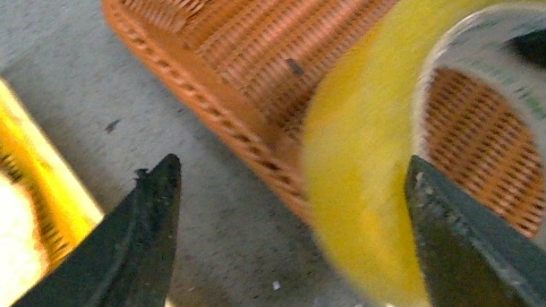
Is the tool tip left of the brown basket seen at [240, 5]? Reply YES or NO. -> NO.
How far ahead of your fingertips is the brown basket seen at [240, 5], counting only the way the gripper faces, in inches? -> I'd say 10.0 inches.
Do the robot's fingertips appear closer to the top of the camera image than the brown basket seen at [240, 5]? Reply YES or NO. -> NO.
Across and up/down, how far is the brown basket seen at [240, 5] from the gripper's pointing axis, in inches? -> Shift 0.5 inches left and 2.0 inches down.
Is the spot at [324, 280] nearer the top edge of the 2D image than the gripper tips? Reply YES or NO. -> NO.
